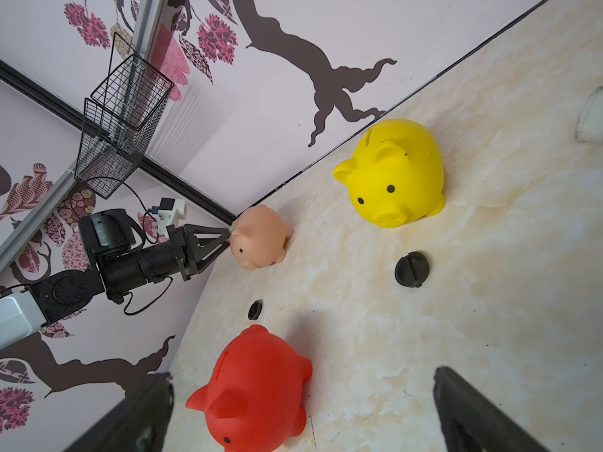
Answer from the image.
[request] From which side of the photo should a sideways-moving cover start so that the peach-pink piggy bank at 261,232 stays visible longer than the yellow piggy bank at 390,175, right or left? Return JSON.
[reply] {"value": "right"}
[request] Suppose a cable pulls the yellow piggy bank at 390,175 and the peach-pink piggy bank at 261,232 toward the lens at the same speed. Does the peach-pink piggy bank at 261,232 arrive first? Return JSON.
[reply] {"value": "no"}
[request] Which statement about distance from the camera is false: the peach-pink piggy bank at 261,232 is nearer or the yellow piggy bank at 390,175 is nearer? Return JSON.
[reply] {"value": "the peach-pink piggy bank is nearer"}
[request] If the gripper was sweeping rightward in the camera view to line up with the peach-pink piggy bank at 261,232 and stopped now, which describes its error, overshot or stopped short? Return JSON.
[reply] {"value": "overshot"}
